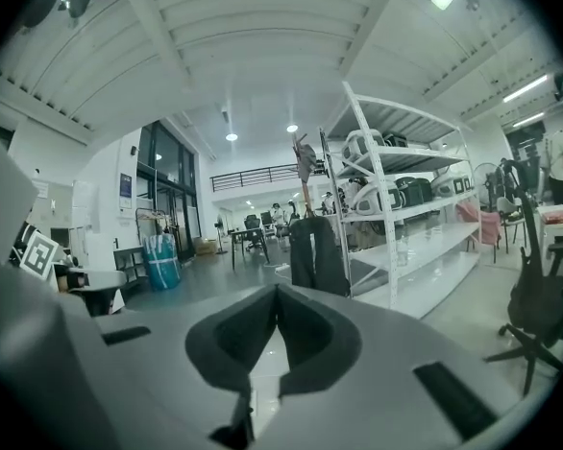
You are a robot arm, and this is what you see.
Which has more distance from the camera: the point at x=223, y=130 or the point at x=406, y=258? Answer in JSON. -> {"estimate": "point at x=223, y=130"}
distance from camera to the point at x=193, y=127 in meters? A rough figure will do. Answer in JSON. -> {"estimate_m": 3.9}
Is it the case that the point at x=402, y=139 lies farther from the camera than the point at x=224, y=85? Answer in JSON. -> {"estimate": false}
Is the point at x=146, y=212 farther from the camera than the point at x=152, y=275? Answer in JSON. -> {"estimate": true}
